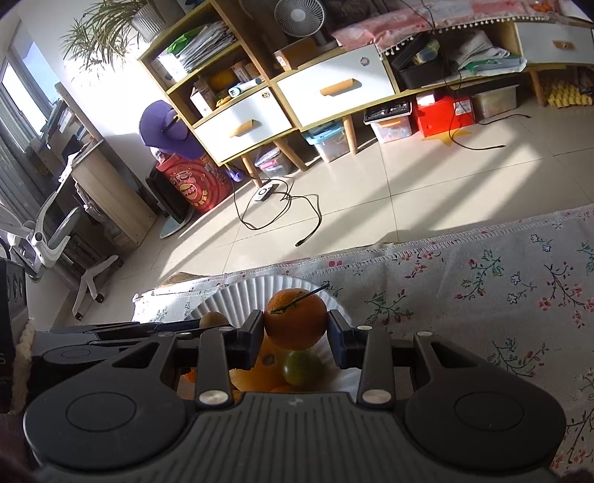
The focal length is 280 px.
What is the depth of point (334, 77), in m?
0.76
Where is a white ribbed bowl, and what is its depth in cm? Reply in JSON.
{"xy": [246, 295], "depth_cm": 24.2}
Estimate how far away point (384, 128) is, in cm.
90.6
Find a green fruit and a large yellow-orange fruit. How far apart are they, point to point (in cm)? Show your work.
Green fruit: at (304, 368), depth ≈ 16.4 cm
Large yellow-orange fruit: at (296, 327), depth ≈ 12.6 cm
Difference across the image ≈ 3.8 cm
Depth difference = 16.4 − 12.6 = 3.8 cm
Distance = √(difference across the image² + depth difference²) = √(3.8² + 3.8²) = 5.4 cm
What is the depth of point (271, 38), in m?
0.77
